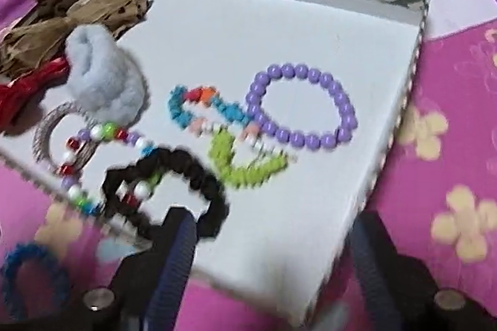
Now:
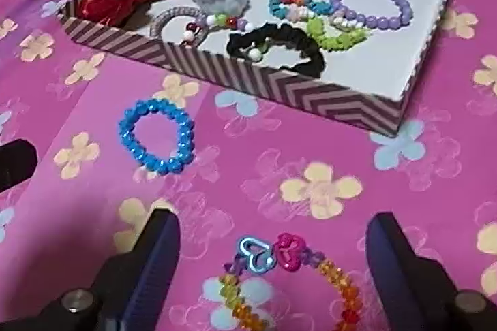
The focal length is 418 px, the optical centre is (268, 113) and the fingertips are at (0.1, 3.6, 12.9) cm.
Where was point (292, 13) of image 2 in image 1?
[197, 121]
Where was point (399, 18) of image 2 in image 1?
[336, 132]
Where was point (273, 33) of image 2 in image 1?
[165, 160]
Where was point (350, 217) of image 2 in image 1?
out of view
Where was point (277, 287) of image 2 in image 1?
out of view
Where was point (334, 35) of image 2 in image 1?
[244, 162]
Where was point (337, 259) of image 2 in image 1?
out of view
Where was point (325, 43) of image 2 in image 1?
[231, 176]
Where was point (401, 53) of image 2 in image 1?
[333, 194]
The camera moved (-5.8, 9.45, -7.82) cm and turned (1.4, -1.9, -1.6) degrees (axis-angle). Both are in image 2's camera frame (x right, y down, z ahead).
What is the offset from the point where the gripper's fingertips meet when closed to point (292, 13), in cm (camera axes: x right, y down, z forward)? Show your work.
In image 1: (197, 121)
Lens distortion: small
Corrected for the turn = (197, 121) rotated by (-1.4, 1.9, 1.6) degrees = (211, 129)
Disparity in y = 129 − 13 = 116 px
Pixels from centre = 129 − 113 = 16 px
Depth = (focal length × move down − pixels from centre × move ahead) / disparity = (418 × 9.45 − 16 × (-7.82)) / 116 = (3950.1 − (-125.12)) / 116 = 4075.22 / 116 = 35.1 cm
Right of the camera = (x − centre x) × depth / focal length = (292 − 268) × 35.1 / 418 = 2.0 cm
Down from the camera = (y − centre y) × depth / focal length = (13 − 113) × 35.1 / 418 = -8.4 cm
Offset = (right, down, depth) − fingertips = (2.0, -8.4, 35.1) − (0.1, 3.6, 12.9) = (1.9, -12.0, 22.2) cm
Would the fingertips close on that exact spot? no
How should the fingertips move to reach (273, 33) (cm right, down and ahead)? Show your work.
In image 1: (165, 160)
Lens distortion: small
Corrected for the turn = (165, 160) rotated by (-1.4, 1.9, 1.6) degrees = (178, 167)
Disparity in y = 167 − 33 = 134 px
Pixels from centre = 167 − 113 = 54 px
Depth = (focal length × move down − pixels from centre × move ahead) / disparity = (418 × 9.45 − 54 × (-7.82)) / 134 = (3950.1 − (-422.28)) / 134 = 4372.38 / 134 = 32.6 cm
Right of the camera = (x − centre x) × depth / focal length = (273 − 268) × 32.6 / 418 = 0.4 cm
Down from the camera = (y − centre y) × depth / focal length = (33 − 113) × 32.6 / 418 = -6.2 cm
Offset = (right, down, depth) − fingertips = (0.4, -6.2, 32.6) − (0.1, 3.6, 12.9) = (0.3, -9.8, 19.7) cm
Would the fingertips close on that exact spot? no
